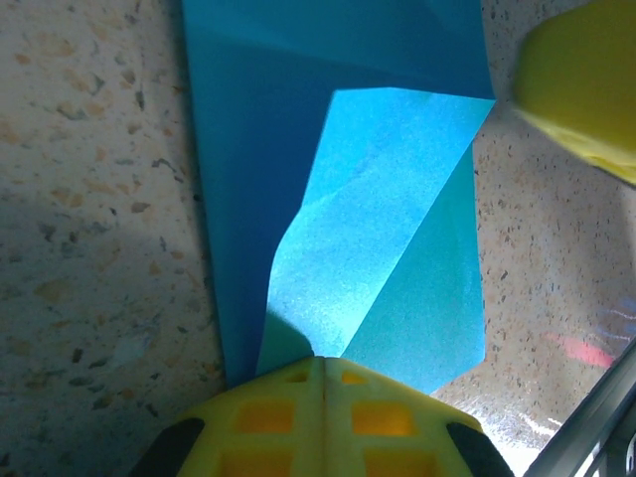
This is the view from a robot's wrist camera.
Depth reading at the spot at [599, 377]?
0.236 meters
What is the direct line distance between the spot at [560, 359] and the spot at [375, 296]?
0.147 meters
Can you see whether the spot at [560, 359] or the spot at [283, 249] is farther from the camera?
the spot at [560, 359]
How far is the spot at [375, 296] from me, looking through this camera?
0.107 meters
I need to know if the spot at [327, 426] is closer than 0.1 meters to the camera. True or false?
true
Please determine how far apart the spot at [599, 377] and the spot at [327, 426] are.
0.251 meters
